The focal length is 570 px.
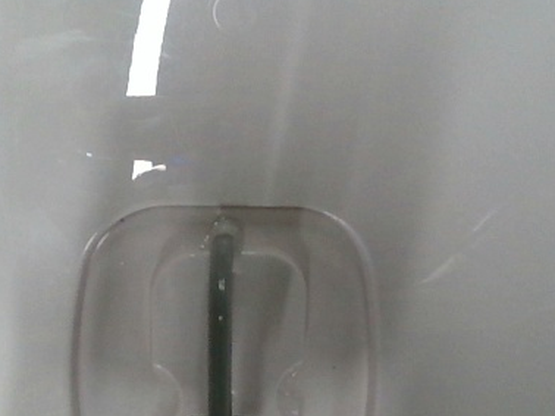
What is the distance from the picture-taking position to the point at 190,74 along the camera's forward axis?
20.3cm

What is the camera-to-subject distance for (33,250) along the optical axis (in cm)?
19.7

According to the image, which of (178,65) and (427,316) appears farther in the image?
(427,316)

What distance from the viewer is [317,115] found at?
21.3 cm

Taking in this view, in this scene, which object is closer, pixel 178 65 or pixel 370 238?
pixel 178 65

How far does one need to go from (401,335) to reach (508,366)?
0.045 metres

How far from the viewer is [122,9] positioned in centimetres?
19.8

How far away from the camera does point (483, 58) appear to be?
0.211 m

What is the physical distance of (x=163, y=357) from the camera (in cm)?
20.4

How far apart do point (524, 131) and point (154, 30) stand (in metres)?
0.139

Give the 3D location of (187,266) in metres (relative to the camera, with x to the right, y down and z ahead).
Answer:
(-0.033, 0.021, 0.205)

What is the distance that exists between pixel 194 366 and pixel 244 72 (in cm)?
10.8

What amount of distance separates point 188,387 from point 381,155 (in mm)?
112

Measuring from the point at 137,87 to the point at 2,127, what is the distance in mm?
48

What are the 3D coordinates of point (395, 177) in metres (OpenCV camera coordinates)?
(0.045, -0.012, 0.220)

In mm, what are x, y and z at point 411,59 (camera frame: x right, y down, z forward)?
(49, -54, 213)

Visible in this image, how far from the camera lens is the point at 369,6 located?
20.9 centimetres

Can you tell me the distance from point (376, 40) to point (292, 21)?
0.103 feet

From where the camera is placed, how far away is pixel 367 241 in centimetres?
22.2

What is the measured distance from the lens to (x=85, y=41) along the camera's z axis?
0.197 meters

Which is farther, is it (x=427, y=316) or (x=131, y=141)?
(x=427, y=316)
